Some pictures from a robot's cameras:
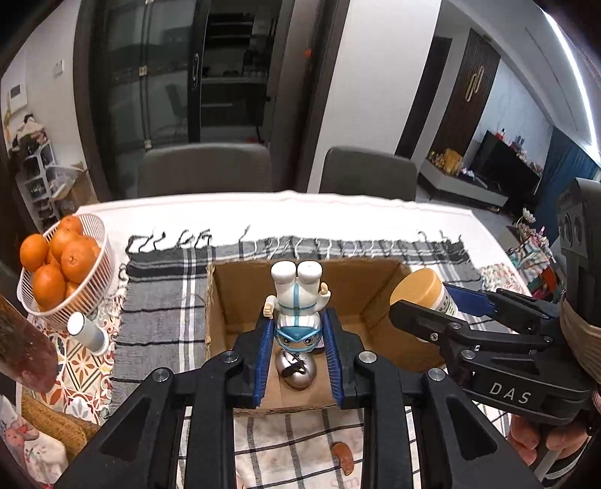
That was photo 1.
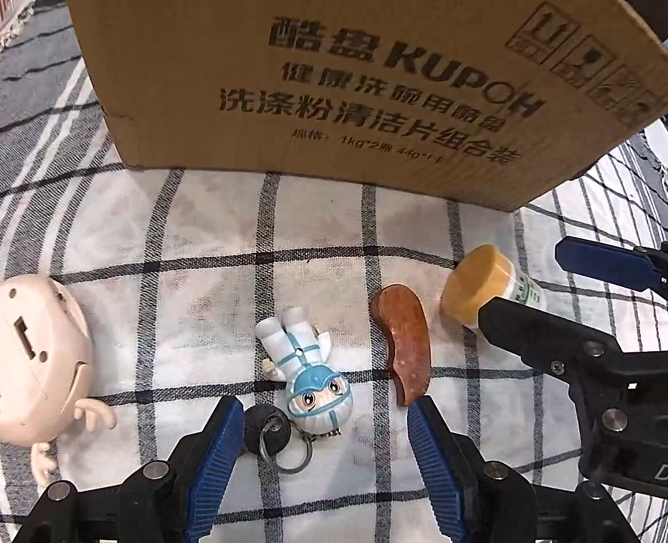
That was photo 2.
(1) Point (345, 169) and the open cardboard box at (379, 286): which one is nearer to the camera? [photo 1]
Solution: the open cardboard box at (379, 286)
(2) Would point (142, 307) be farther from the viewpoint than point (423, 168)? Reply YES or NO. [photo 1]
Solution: NO
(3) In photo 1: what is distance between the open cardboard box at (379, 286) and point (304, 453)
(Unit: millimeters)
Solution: roughly 259 mm
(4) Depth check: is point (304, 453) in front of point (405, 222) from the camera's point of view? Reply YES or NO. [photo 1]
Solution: YES
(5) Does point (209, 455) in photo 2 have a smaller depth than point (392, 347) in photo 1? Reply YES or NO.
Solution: YES
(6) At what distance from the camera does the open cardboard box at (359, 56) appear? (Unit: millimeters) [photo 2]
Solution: roughly 100 mm
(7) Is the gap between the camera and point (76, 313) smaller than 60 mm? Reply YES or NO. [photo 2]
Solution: NO
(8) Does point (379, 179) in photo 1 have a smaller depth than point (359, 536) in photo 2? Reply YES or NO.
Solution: NO
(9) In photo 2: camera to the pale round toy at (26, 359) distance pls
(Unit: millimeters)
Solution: roughly 88 mm
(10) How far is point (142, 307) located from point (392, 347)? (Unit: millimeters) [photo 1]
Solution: roughly 399 mm
